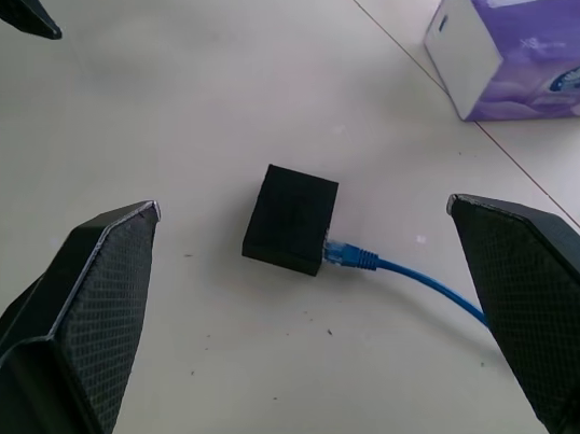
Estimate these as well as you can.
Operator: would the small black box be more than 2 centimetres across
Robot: Yes
